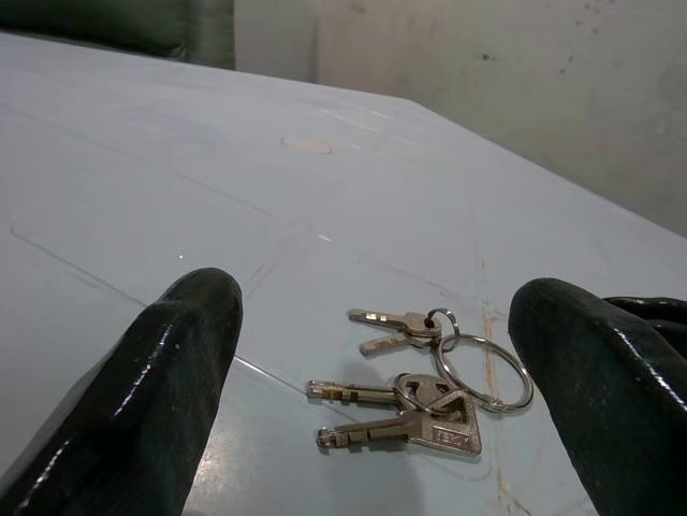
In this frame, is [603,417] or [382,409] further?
[382,409]

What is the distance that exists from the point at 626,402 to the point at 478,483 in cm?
8.7

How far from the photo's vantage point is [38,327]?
0.148 metres

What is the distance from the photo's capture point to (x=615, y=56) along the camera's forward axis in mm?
814

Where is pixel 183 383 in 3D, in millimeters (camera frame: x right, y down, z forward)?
(-26, 20, 69)

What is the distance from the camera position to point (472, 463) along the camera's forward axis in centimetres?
14.3

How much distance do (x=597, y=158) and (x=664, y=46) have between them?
0.215 metres

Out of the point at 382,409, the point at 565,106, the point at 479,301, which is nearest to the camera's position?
the point at 382,409

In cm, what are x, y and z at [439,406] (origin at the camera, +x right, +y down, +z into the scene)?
(3.2, 5.3, 15.6)

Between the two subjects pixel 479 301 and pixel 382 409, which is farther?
pixel 479 301

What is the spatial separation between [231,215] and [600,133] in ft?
2.697

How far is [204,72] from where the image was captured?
63.9cm

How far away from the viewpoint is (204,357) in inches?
3.09

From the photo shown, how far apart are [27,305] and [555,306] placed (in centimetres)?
17.1

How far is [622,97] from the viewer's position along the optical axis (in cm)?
81.6

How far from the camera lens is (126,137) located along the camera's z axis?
33.3 cm

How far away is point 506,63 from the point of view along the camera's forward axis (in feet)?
3.034

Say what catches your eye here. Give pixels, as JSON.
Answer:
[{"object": "large ring", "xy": [483, 372]}]
